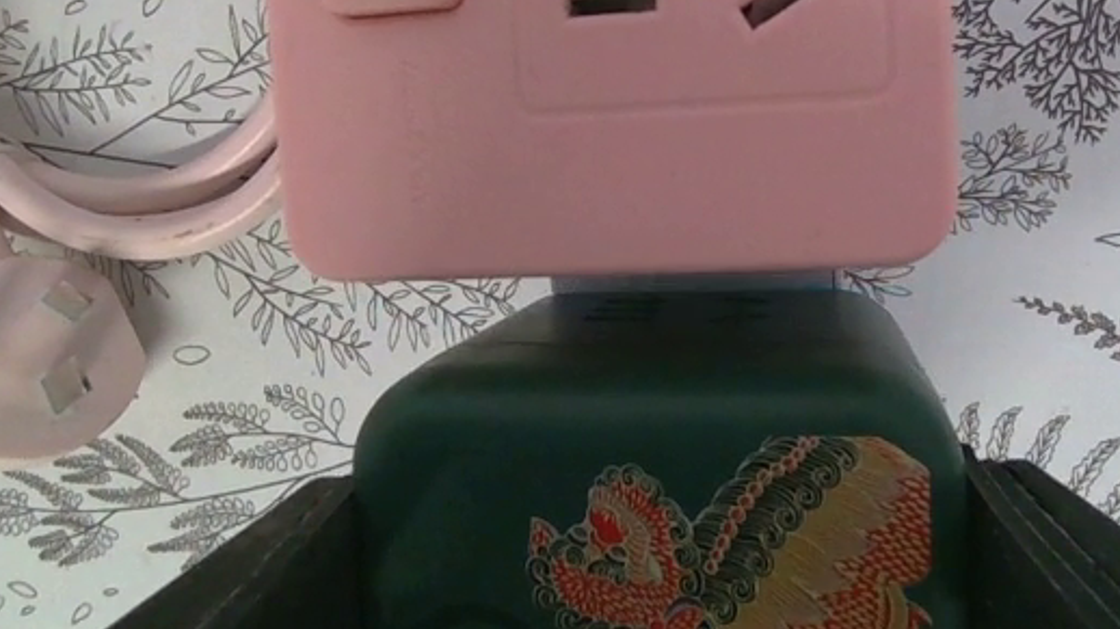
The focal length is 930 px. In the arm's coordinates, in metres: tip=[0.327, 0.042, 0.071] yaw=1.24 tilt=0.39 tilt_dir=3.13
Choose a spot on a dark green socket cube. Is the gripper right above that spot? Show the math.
Dark green socket cube: at (660, 470)
Where the gripper would land: (673, 526)
Error right in the picture ≈ 0.001 m
Error up in the picture ≈ 0.011 m
Picture right, in the arm's axes = (cos(yaw), sin(yaw)) = (cos(1.24), sin(1.24)) = (0.325, 0.946)
Picture up, in the arm's axes = (-sin(yaw), cos(yaw)) = (-0.946, 0.325)
Move = error right × picture right + error up × picture up = 0.001 × (0.325, 0.946) + 0.011 × (-0.946, 0.325) = (-0.010, 0.005) m
Goal = tip + move = (0.327, 0.042) + (-0.010, 0.005) = (0.317, 0.047) m
Length of the move = √((-0.010)² + 0.005²) = 0.011 m
Lined up (within 0.02 m)? 0.011 < 0.02, so yes
